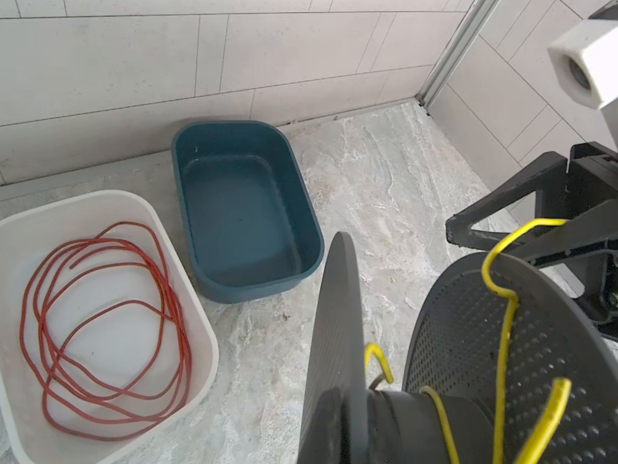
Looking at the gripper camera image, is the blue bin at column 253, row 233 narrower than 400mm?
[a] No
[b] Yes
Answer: b
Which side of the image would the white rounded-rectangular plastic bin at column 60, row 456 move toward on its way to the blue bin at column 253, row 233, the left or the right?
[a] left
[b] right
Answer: b
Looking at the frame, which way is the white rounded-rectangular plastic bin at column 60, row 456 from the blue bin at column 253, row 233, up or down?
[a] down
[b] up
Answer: a
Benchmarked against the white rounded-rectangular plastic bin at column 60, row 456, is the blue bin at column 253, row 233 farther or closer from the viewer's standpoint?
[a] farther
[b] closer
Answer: a
